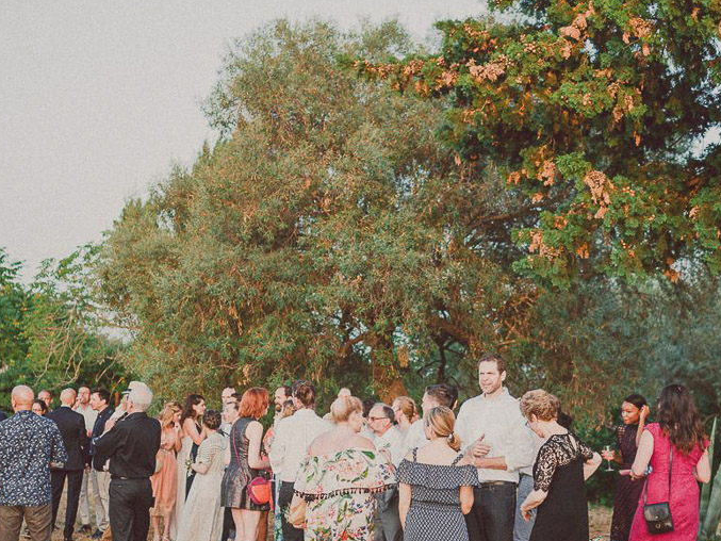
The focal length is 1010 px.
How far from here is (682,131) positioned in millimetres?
10484

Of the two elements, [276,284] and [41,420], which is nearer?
[41,420]

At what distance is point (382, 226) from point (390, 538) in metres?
7.49

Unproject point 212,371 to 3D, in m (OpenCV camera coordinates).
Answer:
(-2.58, 1.77, 17.77)

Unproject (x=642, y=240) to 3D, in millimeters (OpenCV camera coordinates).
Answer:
(2636, -281, 9387)

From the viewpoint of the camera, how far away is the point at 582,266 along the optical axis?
680 inches

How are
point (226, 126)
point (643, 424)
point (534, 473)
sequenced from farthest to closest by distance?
point (226, 126) → point (643, 424) → point (534, 473)

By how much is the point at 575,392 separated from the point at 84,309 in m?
15.8

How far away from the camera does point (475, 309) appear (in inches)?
646

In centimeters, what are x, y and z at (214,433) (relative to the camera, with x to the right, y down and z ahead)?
(-164, 185, 1142)

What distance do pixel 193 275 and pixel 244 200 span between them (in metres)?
1.66

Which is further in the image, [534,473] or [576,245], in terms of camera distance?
[576,245]

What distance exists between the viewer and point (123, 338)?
93.7 feet

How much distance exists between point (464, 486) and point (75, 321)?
23068mm

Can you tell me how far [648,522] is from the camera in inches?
308

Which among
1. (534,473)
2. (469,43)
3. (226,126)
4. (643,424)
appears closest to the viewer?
(534,473)

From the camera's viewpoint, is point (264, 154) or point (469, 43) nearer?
point (469, 43)

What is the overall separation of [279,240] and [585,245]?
9486mm

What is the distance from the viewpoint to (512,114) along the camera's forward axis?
9958 mm

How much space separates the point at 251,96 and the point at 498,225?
5288 mm

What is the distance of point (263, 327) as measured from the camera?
1707 centimetres

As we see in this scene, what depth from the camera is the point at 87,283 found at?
93.1 ft

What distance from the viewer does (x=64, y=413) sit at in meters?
12.6
